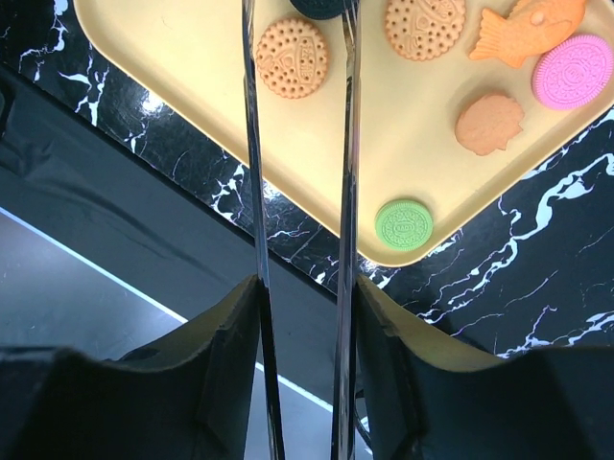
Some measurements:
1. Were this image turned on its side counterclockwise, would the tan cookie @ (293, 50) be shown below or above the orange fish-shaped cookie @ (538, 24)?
below
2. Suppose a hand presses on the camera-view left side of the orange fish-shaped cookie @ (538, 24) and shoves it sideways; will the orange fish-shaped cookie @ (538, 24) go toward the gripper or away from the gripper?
away from the gripper
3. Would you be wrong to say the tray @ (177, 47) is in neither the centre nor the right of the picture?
no
